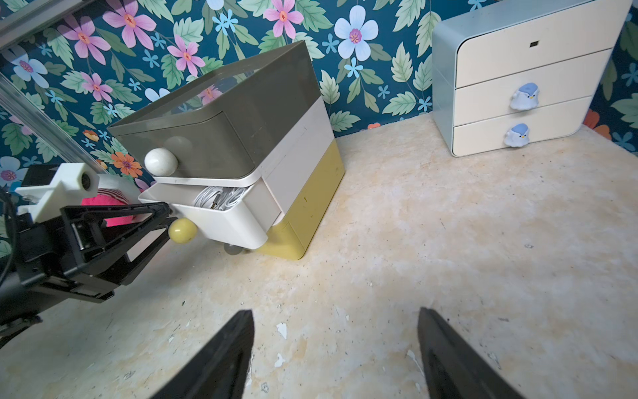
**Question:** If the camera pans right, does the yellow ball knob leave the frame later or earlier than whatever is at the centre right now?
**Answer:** earlier

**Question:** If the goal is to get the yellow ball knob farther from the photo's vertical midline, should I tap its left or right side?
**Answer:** right

